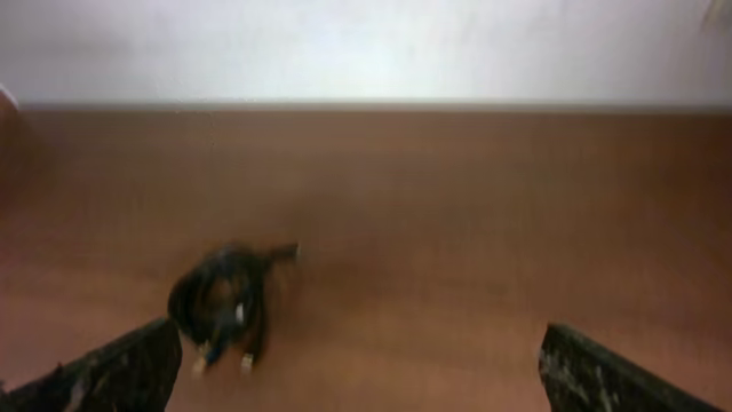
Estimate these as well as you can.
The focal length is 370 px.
What's the camera's distance to the surface at (661, 301)? Roughly is fine.
About 39 centimeters
Check whether the distance from the camera to the surface at (446, 32) is below 100 centimeters.
Yes
From where this photo was taken, how far away is the surface at (516, 313)? Roughly is fine.
About 40 centimeters
Can you see whether the surface at (175, 126) or the surface at (501, 22) is farther from the camera?
The surface at (175, 126)
